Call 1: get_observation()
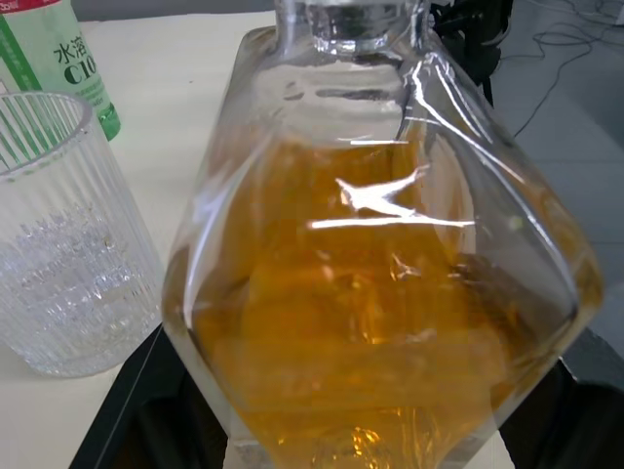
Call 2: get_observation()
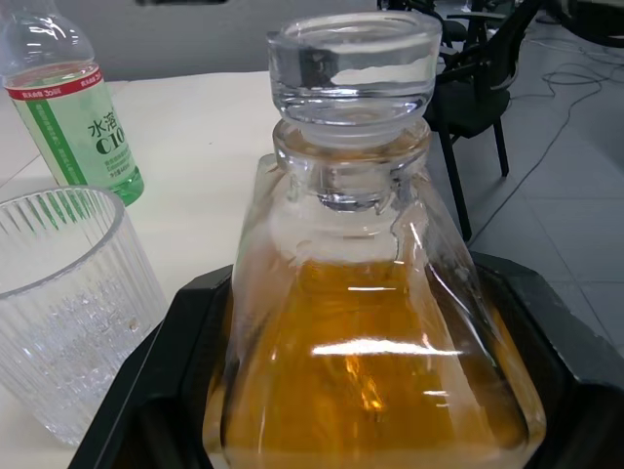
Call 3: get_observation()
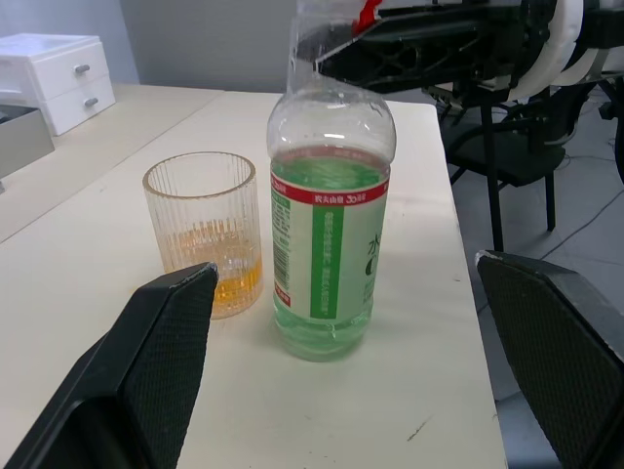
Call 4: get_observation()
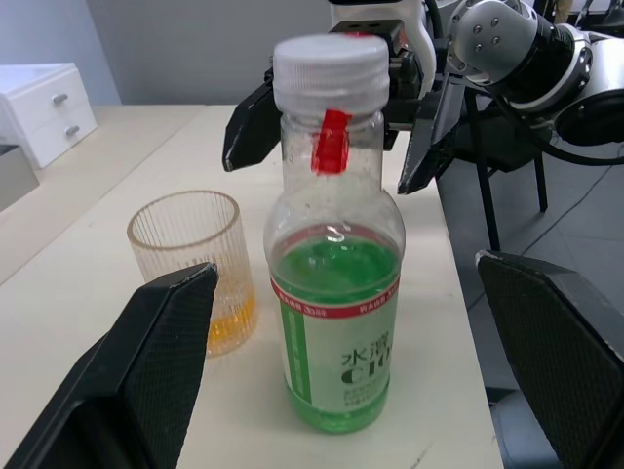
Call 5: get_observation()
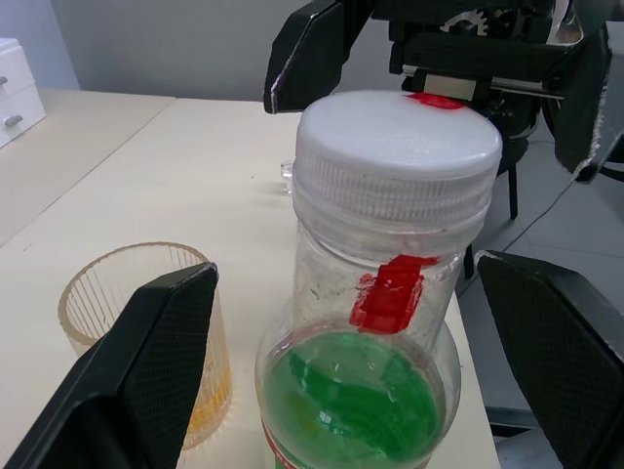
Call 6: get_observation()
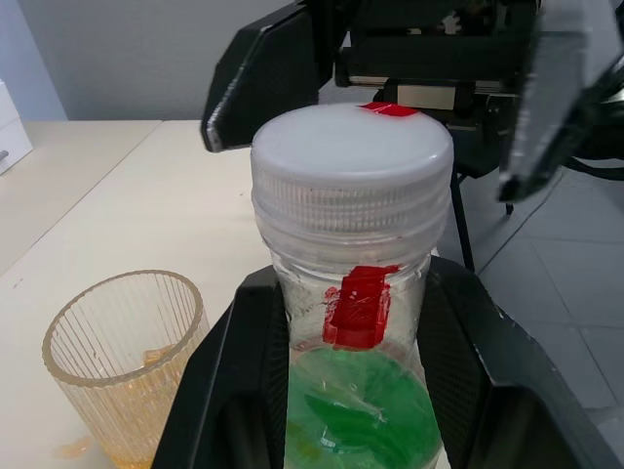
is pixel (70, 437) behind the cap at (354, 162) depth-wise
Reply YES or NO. YES
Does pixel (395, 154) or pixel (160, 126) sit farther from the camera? pixel (160, 126)
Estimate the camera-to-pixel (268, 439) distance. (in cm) approx. 6.3 cm
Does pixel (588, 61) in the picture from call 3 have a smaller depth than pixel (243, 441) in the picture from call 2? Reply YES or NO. NO
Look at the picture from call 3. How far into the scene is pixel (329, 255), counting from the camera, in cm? approx. 19.1 cm
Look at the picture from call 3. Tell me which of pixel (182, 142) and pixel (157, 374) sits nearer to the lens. pixel (157, 374)
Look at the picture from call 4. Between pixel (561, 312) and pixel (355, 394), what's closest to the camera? pixel (561, 312)
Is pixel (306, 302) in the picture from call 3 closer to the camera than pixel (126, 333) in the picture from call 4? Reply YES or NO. NO
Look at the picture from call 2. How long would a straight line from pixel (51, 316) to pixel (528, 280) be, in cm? approx. 13.7 cm
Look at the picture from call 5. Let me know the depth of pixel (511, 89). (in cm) approx. 13.6 cm
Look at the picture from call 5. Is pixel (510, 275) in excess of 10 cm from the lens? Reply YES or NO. NO
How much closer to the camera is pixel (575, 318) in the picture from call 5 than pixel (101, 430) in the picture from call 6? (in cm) 11.2 cm
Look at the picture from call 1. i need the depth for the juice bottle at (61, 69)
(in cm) approx. 26.0 cm
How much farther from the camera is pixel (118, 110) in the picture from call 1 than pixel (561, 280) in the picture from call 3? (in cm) 26.7 cm
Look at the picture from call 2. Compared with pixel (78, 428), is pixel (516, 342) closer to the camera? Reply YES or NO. YES
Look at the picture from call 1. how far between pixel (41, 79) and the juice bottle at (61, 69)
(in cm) approx. 1.4 cm
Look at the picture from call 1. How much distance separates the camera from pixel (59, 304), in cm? approx. 13.1 cm
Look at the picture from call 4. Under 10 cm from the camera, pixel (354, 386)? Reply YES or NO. NO
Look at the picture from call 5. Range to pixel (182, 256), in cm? approx. 20.6 cm
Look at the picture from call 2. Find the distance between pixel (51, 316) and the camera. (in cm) approx. 12.5 cm
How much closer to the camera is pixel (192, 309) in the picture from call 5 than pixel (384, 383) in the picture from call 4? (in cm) 13.2 cm
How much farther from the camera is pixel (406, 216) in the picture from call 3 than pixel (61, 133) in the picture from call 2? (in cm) 10.3 cm
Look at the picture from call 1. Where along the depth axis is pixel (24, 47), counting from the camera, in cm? approx. 24.5 cm
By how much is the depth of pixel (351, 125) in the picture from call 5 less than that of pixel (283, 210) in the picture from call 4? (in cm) 9.6 cm
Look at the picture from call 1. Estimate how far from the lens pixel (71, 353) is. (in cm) approx. 14.6 cm
